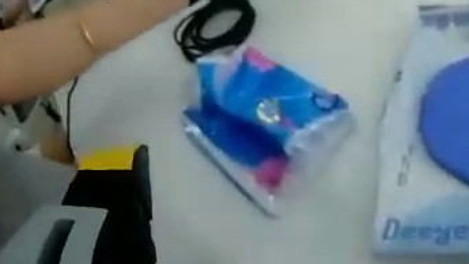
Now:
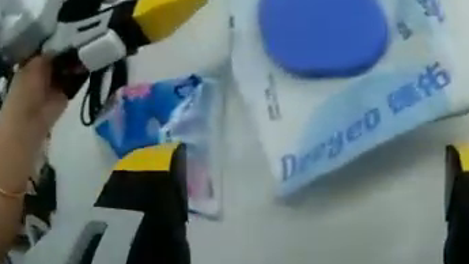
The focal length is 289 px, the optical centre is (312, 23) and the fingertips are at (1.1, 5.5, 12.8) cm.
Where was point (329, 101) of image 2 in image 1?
[451, 198]
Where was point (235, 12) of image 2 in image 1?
[405, 70]
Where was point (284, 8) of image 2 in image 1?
[451, 98]
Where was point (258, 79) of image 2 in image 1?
[401, 144]
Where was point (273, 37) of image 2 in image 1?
[430, 117]
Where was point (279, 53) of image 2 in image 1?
[428, 134]
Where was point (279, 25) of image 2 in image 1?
[440, 110]
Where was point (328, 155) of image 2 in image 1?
[434, 240]
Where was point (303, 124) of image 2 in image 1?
[421, 203]
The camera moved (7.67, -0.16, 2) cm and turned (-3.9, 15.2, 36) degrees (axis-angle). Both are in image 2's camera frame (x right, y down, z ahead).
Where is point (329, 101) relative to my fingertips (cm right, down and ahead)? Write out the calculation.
Same point in image 1: (451, 198)
Lens distortion: too large to triangulate
Depth ≈ 14.2 cm
Right of the camera = (x − centre x) × depth ÷ focal length = (329 − 312) × 14.2 ÷ 289 = 0.8 cm
Down from the camera = (y − centre y) × depth ÷ focal length = (101 − 23) × 14.2 ÷ 289 = 3.8 cm
From the fingertips = (right, down, depth) − fingertips = (0.8, 3.8, 14.2) − (1.1, 5.5, 12.8) = (-0.3, -1.7, 1.4) cm
Is that point where the fingertips would close? maybe
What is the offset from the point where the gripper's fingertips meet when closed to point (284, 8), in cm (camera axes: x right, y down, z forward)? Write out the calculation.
Same point in image 1: (451, 98)
Lens distortion: too large to triangulate
Depth ≈ 18.4 cm
Right of the camera = (x − centre x) × depth ÷ focal length = (284 − 312) × 18.4 ÷ 289 = -1.8 cm
Down from the camera = (y − centre y) × depth ÷ focal length = (8 − 23) × 18.4 ÷ 289 = -1.0 cm
From the fingertips = (right, down, depth) − fingertips = (-1.8, -1.0, 18.4) − (1.1, 5.5, 12.8) = (-2.9, -6.5, 5.6) cm
Is that point where the fingertips would close? no
